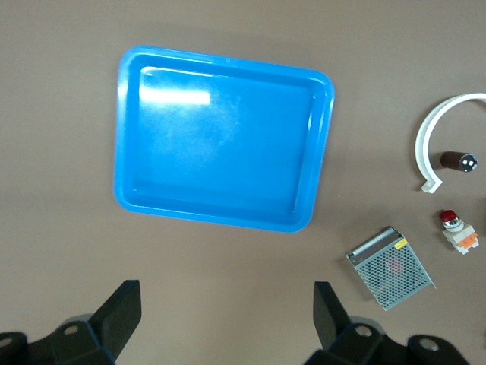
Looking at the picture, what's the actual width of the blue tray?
0.335 meters
